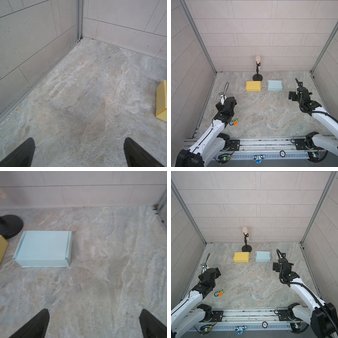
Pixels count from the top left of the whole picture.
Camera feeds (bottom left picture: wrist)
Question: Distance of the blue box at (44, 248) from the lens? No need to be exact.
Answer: Approximately 28 centimetres

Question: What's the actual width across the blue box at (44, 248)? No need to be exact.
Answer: Approximately 11 centimetres

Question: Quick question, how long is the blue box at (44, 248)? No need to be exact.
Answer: Approximately 16 centimetres

